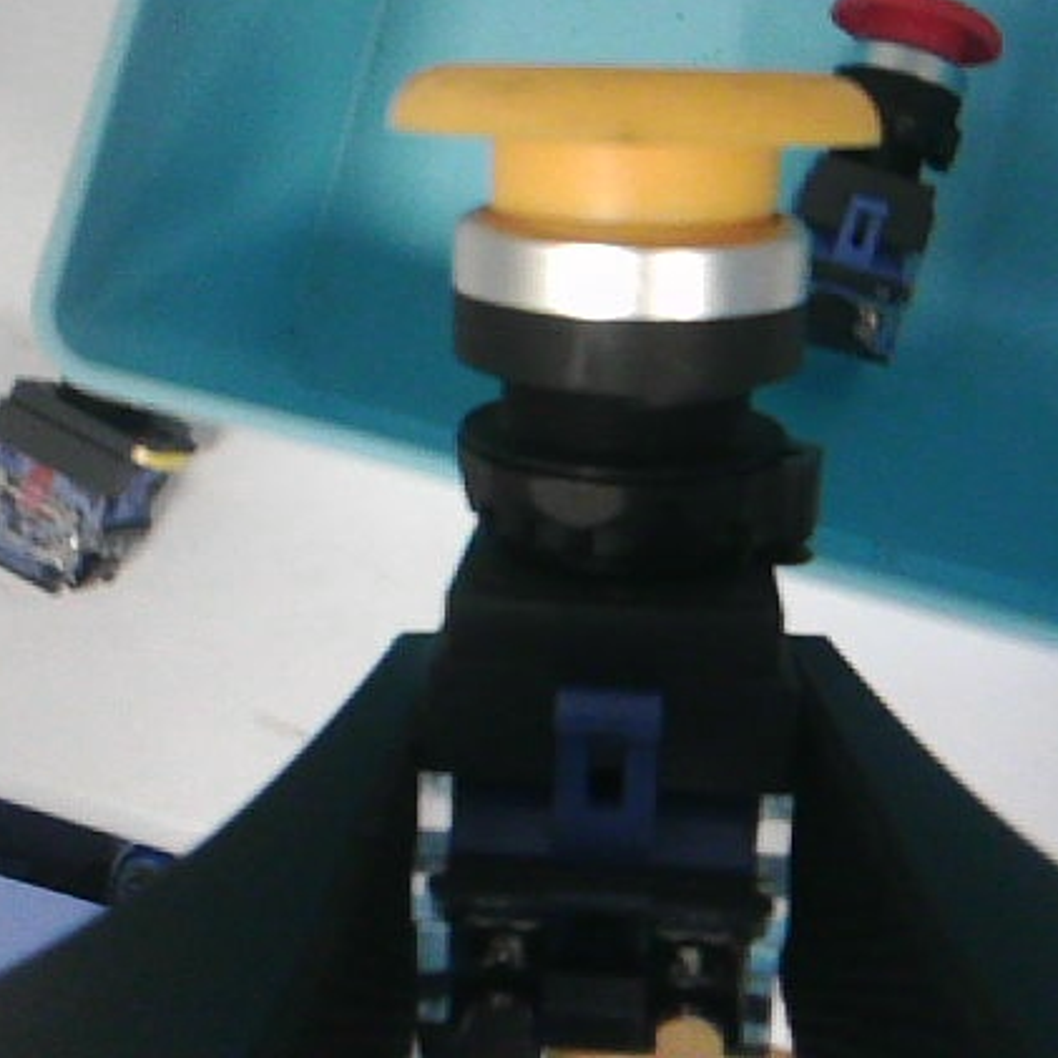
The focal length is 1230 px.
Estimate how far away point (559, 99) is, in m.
0.089
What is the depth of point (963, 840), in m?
0.079
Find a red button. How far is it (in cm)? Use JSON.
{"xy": [913, 16], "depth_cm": 26.9}
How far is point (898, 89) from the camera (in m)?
0.271
